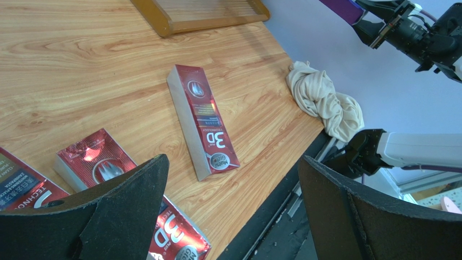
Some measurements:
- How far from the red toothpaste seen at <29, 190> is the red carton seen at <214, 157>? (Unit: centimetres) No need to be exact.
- 21 cm
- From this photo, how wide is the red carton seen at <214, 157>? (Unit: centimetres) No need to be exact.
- 7 cm
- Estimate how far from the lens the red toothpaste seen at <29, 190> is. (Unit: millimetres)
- 210 mm
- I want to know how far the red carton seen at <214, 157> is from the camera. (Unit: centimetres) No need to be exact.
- 35 cm
